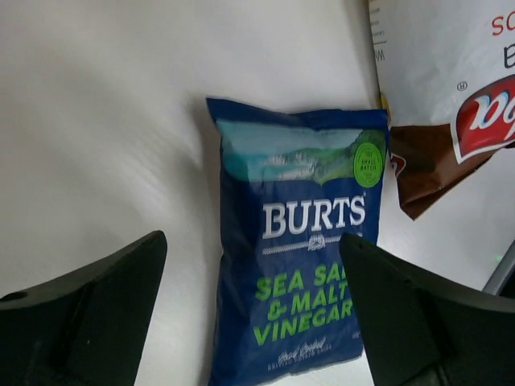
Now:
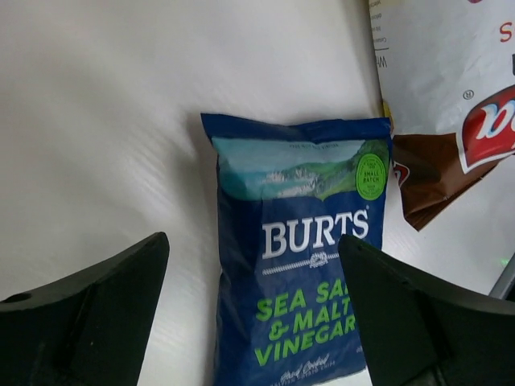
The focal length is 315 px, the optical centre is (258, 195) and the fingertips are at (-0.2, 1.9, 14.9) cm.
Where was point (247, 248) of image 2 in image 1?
[248, 227]
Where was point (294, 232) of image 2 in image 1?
[294, 214]
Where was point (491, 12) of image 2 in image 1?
[483, 7]
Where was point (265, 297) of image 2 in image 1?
[264, 276]
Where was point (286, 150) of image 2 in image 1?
[287, 135]
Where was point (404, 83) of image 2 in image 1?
[400, 75]
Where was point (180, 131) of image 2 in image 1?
[185, 118]
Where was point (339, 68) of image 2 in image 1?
[339, 61]
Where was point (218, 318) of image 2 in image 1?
[218, 298]
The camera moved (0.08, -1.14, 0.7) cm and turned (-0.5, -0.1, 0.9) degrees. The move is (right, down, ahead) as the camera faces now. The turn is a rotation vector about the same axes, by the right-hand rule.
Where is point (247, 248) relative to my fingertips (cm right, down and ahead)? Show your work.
Same point in image 1: (248, 227)
Lens distortion: small
Without the rotation = (248, 227) rotated by (0.5, 0.1, -0.9) degrees = (249, 224)
Shift in y = 224 − 248 = -24 px
Pixels from centre = 224 − 195 = 29 px
Depth = (focal length × move down − pixels from centre × move ahead) ÷ shift = (315 × (-1.14) − 29 × 0.7) ÷ (-24) = (-359.1 − 20.3) ÷ (-24) = -379.4 ÷ (-24) = 15.8 cm
Right of the camera = (x − centre x) × depth ÷ focal length = (247 − 258) × 15.8 ÷ 315 = -0.6 cm
Down from the camera = (y − centre y) × depth ÷ focal length = (248 − 195) × 15.8 ÷ 315 = 2.7 cm
From the fingertips = (right, down, depth) − fingertips = (-0.6, 2.7, 15.8) − (-0.2, 1.9, 14.9) = (-0.4, 0.8, 0.9) cm
Would the fingertips close on that exact spot? maybe
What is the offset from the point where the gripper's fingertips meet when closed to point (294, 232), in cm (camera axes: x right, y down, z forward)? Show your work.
Same point in image 1: (294, 214)
Lens distortion: small
Without the rotation = (294, 214) rotated by (0.5, 0.1, -0.9) degrees = (295, 211)
Shift in y = 211 − 232 = -21 px
Pixels from centre = 211 − 195 = 16 px
Depth = (focal length × move down − pixels from centre × move ahead) ÷ shift = (315 × (-1.14) − 16 × 0.7) ÷ (-21) = (-359.1 − 11.2) ÷ (-21) = -370.3 ÷ (-21) = 17.6 cm
Right of the camera = (x − centre x) × depth ÷ focal length = (294 − 258) × 17.6 ÷ 315 = 2.0 cm
Down from the camera = (y − centre y) × depth ÷ focal length = (232 − 195) × 17.6 ÷ 315 = 2.1 cm
From the fingertips = (right, down, depth) − fingertips = (2.0, 2.1, 17.6) − (-0.2, 1.9, 14.9) = (2.2, 0.2, 2.7) cm
Would the fingertips close on that exact spot? no
